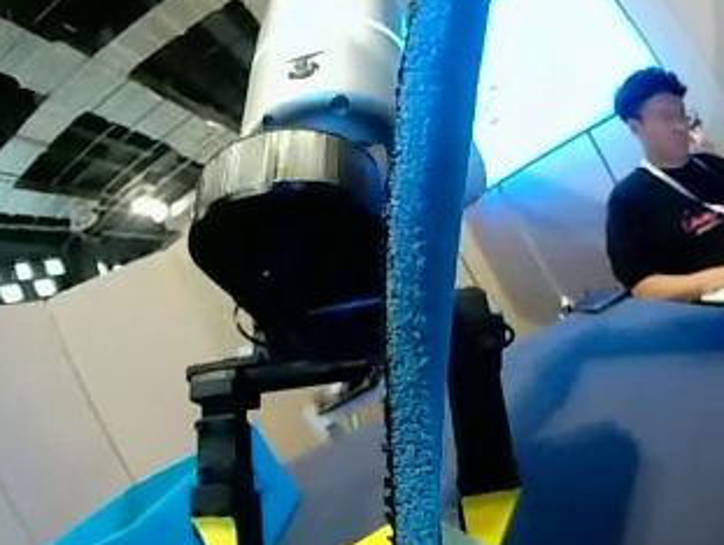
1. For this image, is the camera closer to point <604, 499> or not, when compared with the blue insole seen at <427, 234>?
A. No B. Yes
A. No
